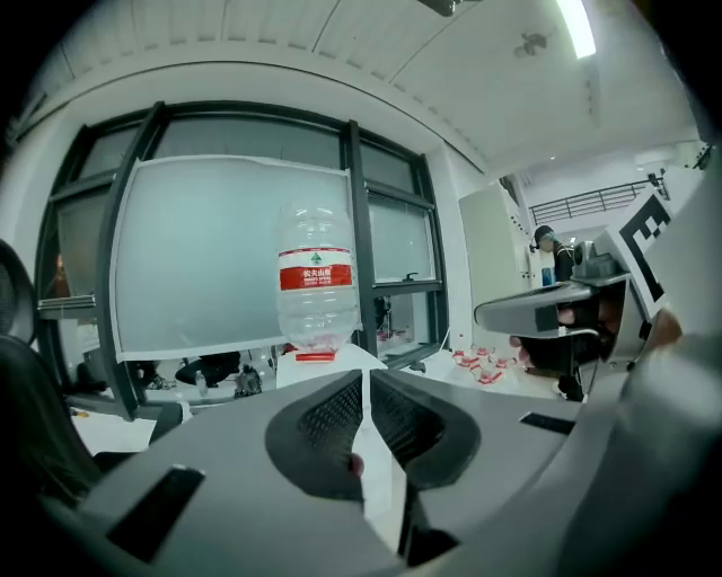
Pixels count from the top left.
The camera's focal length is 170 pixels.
- Can you tell me which is farther away, the spot at (220, 317) or the spot at (364, 289)?
A. the spot at (220, 317) B. the spot at (364, 289)
- B. the spot at (364, 289)
- Can you tell me which is farther away, the spot at (345, 225) or the spot at (264, 379)?
A. the spot at (345, 225) B. the spot at (264, 379)
- B. the spot at (264, 379)
- Can you tell me which is farther away, the spot at (211, 221) or the spot at (375, 207)?
A. the spot at (211, 221) B. the spot at (375, 207)
- B. the spot at (375, 207)
- In the actual world, the spot at (375, 207) is how far from the spot at (220, 317)?
A. 6086 millimeters B. 1304 millimeters C. 2817 millimeters D. 13147 millimeters
- B. 1304 millimeters
- Between the spot at (345, 225) and the spot at (264, 379), what's the distance?
A. 701 millimeters B. 1152 millimeters
- B. 1152 millimeters
- How much distance separates the camera from the spot at (266, 178)?
A. 1855 millimeters B. 887 millimeters
- B. 887 millimeters
